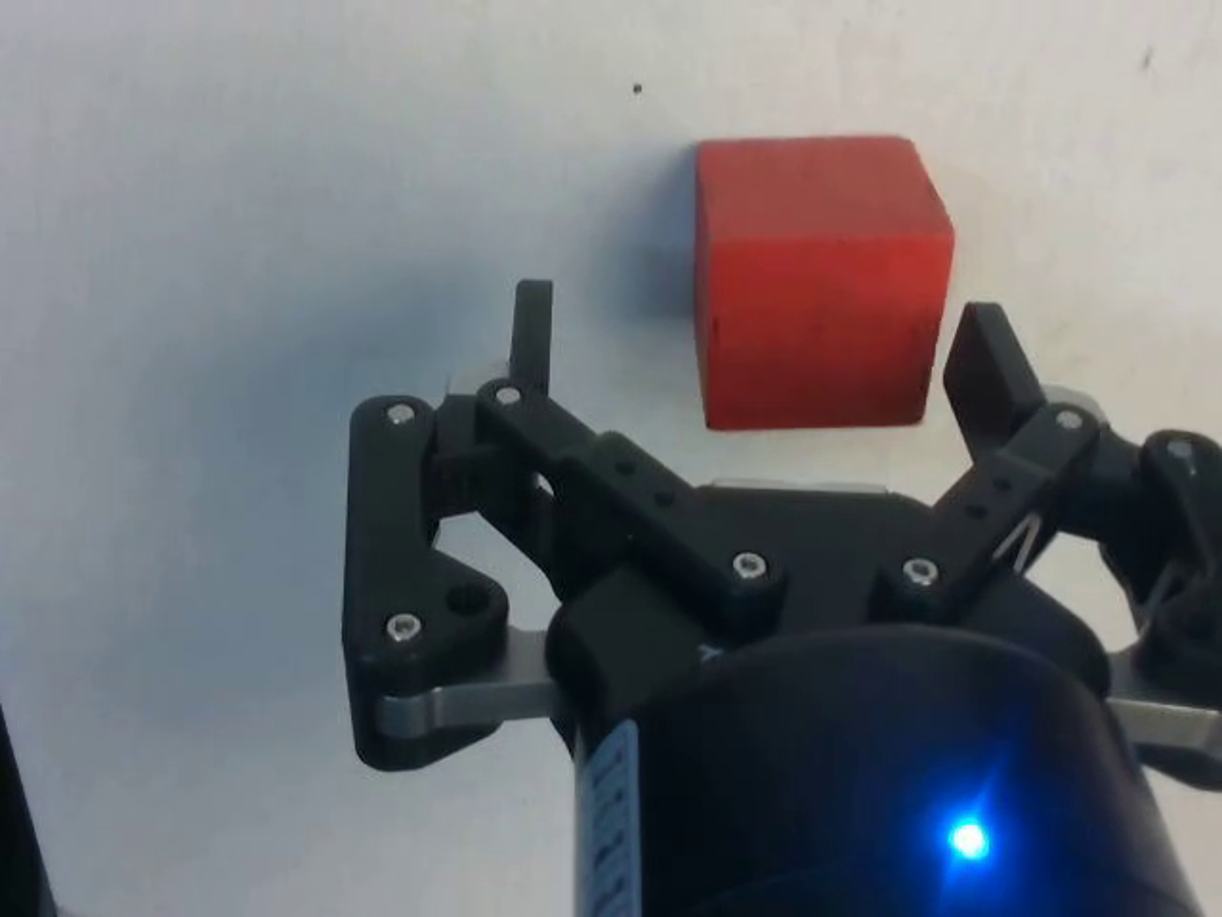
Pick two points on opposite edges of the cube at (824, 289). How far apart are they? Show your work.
True size ≈ 6.7 cm
Edges: (824, 138), (824, 426)
Size in pixels = 426 − 138 = 288 px
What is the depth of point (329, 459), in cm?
33.1
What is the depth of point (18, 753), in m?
0.413
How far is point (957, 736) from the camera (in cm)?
11.0
